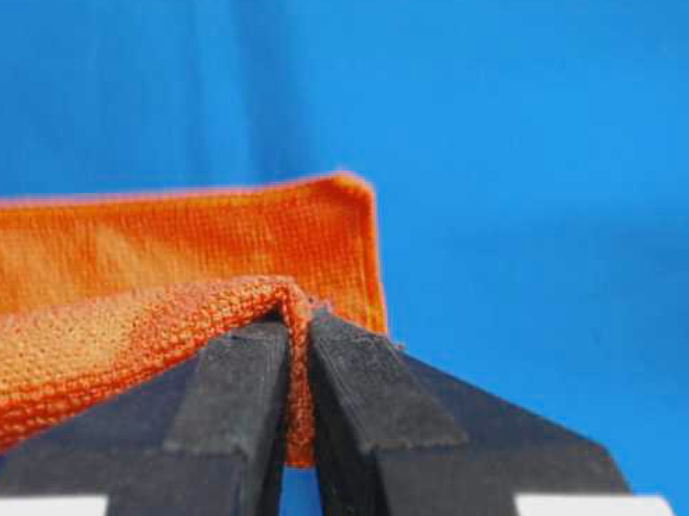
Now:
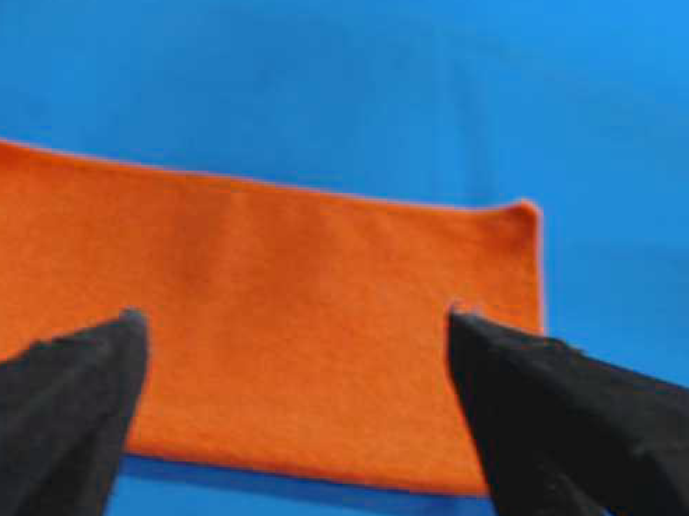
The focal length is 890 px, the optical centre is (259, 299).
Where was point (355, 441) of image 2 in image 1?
out of view
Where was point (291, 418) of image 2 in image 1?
out of view
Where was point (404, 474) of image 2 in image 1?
out of view
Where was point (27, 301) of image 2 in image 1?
out of view
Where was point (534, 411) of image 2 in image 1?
on the gripper
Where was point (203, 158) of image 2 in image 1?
out of view
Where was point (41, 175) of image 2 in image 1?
out of view
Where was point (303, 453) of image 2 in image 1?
out of view
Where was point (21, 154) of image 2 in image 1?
out of view
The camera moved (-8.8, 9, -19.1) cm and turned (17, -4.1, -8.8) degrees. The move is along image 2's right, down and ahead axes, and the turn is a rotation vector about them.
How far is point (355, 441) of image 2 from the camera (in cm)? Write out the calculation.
Same point in image 1: out of view, so can't triangulate
Depth ≈ 36.8 cm
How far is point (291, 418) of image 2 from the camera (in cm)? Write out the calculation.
Same point in image 1: out of view, so can't triangulate
Depth ≈ 37.2 cm
